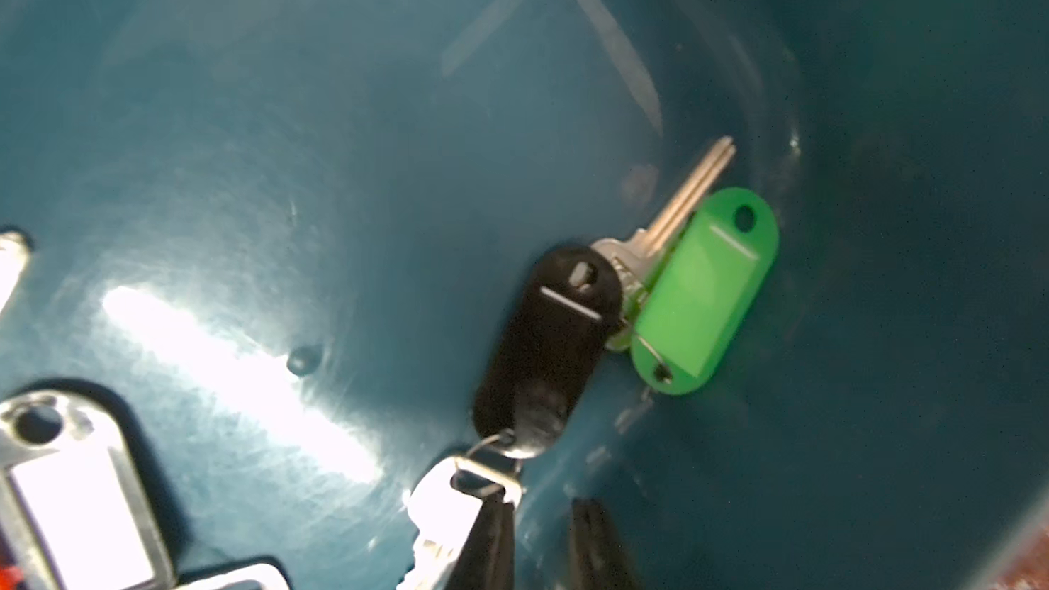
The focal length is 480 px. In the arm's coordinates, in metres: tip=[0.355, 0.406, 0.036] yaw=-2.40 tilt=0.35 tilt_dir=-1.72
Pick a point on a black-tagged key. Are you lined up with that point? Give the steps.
Black-tagged key: pixel (567, 316)
Going straight down, the gripper lands at: (522, 458)
Offset right in the picture ≈ 0.011 m
Offset up in the picture ≈ 0.032 m
Picture right, in the arm's axes = (cos(yaw), sin(yaw)) = (cos(-2.40), sin(-2.40)) = (-0.737, -0.675)
Picture up, in the arm's axes = (-sin(yaw), cos(yaw)) = (0.675, -0.737)
Move = offset right · picture right + offset up · picture up = 0.011 · (-0.737, -0.675) + 0.032 · (0.675, -0.737) = (0.013, -0.031) m
Goal = tip + move = (0.355, 0.406) + (0.013, -0.031) = (0.368, 0.375) m
Distance to move = √(0.013² + (-0.031)²) = 0.034 m
Lined up (within 0.02 m)? 0.034 ≥ 0.02, so no
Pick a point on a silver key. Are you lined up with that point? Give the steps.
Silver key: pixel (444, 511)
Going straight down, the gripper lands at: (522, 458)
Offset right in the picture ≈ -0.017 m
Offset up in the picture ≈ -0.011 m
Picture right, in the arm's axes = (cos(yaw), sin(yaw)) = (cos(-2.40), sin(-2.40)) = (-0.737, -0.675)
Picture up, in the arm's axes = (-sin(yaw), cos(yaw)) = (0.675, -0.737)
Move = offset right · picture right + offset up · picture up = -0.017 · (-0.737, -0.675) + (-0.011) · (0.675, -0.737) = (0.005, 0.020) m
Goal = tip + move = (0.355, 0.406) + (0.005, 0.020) = (0.360, 0.426) m
Distance to move = √(0.005² + 0.020²) = 0.021 m
Lined up (within 0.02 m)? 0.021 ≥ 0.02, so no
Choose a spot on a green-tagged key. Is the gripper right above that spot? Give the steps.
Green-tagged key: pixel (723, 257)
Going straight down, the gripper lands at: (522, 458)
Offset right in the picture ≈ 0.048 m
Offset up in the picture ≈ 0.042 m
Picture right, in the arm's axes = (cos(yaw), sin(yaw)) = (cos(-2.40), sin(-2.40)) = (-0.737, -0.675)
Picture up, in the arm's axes = (-sin(yaw), cos(yaw)) = (0.675, -0.737)
Move = offset right · picture right + offset up · picture up = 0.048 · (-0.737, -0.675) + 0.042 · (0.675, -0.737) = (-0.007, -0.063) m
Goal = tip + move = (0.355, 0.406) + (-0.007, -0.063) = (0.348, 0.343) m
Distance to move = √((-0.007)² + (-0.063)²) = 0.063 m
Lined up (within 0.02 m)? 0.063 ≥ 0.02, so no
